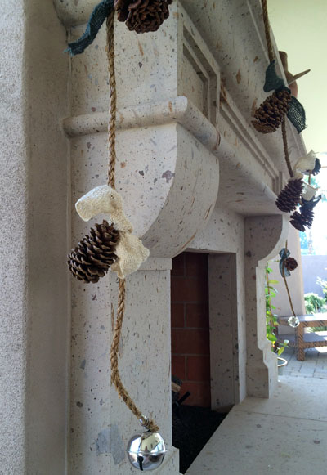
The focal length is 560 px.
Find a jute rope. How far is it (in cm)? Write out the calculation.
Position in the image: (123, 283)
Edges: (109, 15), (145, 427)
Size in pixels = √((145 − 109)² + (427 − 15)²) = 414 px
True size ≈ 63.5 cm
Depth = focal length × true size / size in pixels = 560 × 63.5 / 414 = 85.9 cm
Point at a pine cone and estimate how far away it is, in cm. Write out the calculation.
Position in the image: (94, 253)
Edges: (78, 278), (112, 225)
Size in pixels = √((112 − 78)² + (278 − 225)²) = 63 px
True size ≈ 9.4 cm
Depth = focal length × true size / size in pixels = 560 × 9.4 / 63 = 83.6 cm
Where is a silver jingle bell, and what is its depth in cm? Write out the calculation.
Position in the image: (146, 450)
Edges: (136, 468), (158, 432)
Size in pixels = √((158 − 136)² + (468 − 432)²) = 42 px
True size ≈ 6.3 cm
Depth = focal length × true size / size in pixels = 560 × 6.3 / 42 = 84.0 cm
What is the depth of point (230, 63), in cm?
126.7
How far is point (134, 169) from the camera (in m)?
1.03
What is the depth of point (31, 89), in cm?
100.8
